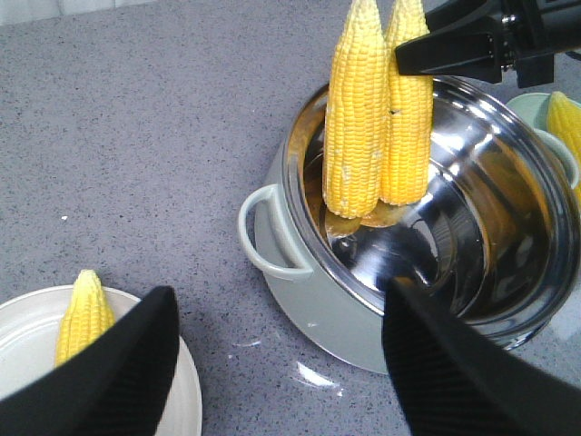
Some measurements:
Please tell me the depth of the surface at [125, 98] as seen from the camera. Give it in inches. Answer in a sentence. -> From the viewpoint of this photo, the surface at [125, 98] is 19.5 in away.
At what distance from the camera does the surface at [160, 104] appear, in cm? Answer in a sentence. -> Relative to the camera, the surface at [160, 104] sits at a depth of 50.2 cm.
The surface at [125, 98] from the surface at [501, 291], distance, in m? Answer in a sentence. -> A straight line from the surface at [125, 98] to the surface at [501, 291] would be 0.414 m long.
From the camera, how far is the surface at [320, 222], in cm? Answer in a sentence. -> In camera coordinates, the surface at [320, 222] has a depth of 41.3 cm.
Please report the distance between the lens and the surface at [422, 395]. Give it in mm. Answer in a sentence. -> The distance from the camera to the surface at [422, 395] is 95 mm.
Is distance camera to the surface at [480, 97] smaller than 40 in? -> Yep.
